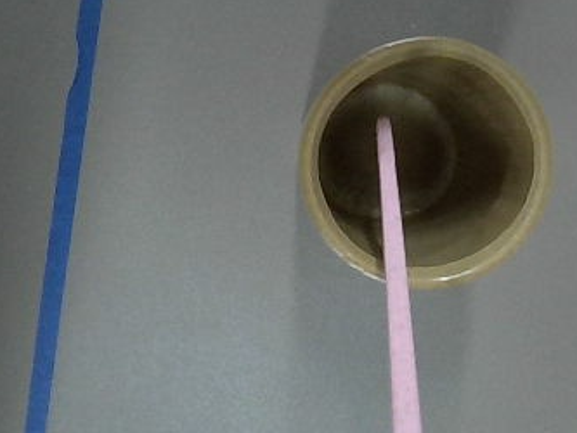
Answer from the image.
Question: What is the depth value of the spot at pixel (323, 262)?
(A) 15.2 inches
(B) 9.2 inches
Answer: A

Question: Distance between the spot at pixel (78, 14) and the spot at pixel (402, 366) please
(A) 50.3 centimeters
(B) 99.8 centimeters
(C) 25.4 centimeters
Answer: C

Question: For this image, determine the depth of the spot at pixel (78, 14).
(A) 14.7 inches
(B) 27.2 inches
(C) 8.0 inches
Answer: A

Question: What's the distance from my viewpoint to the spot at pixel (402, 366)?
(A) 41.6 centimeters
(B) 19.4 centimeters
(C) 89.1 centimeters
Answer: B

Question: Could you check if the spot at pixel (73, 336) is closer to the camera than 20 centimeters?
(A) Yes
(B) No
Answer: B

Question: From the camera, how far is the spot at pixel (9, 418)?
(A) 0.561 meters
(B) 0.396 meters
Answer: B

